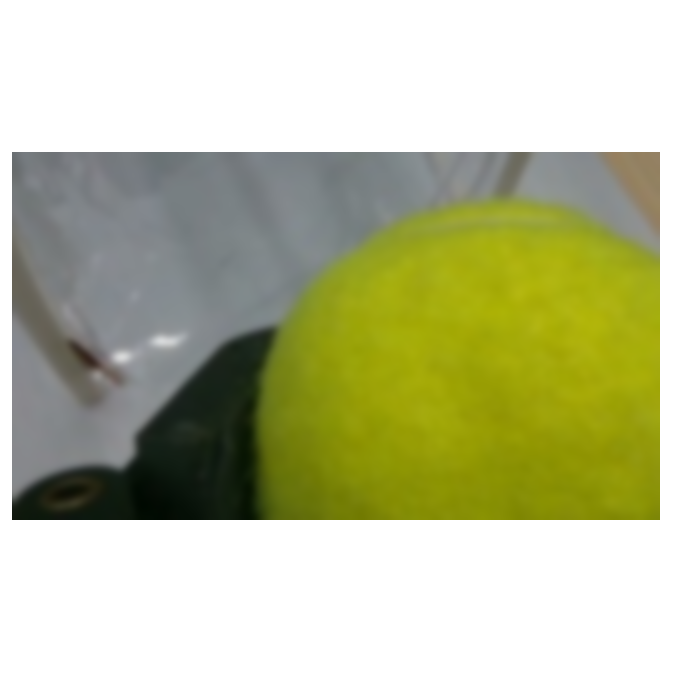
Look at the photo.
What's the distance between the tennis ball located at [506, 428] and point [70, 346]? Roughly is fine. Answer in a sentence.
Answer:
The distance from the tennis ball located at [506, 428] to point [70, 346] is 230 mm.
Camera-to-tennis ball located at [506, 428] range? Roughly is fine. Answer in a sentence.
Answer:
In camera coordinates, the tennis ball located at [506, 428] has a depth of 57 mm.
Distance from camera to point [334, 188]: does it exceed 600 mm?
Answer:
no
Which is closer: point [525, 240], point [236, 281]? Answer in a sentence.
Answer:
In the depth comparison of point [525, 240] and point [236, 281], the closer one is point [525, 240].
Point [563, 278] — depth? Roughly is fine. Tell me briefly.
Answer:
Point [563, 278] appears at a camera distance of 60 mm.
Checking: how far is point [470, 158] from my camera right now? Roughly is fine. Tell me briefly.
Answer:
Measured from the camera, point [470, 158] is 372 mm away.
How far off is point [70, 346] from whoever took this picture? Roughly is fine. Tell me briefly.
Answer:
The distance from the camera to point [70, 346] is 253 mm.
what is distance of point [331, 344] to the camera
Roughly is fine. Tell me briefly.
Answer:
From the lens, point [331, 344] is about 65 mm away.
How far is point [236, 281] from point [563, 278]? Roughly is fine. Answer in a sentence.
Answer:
The direct distance between point [236, 281] and point [563, 278] works out to 282 mm.
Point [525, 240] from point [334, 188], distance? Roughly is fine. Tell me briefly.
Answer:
The distance separating point [525, 240] and point [334, 188] is roughly 305 mm.
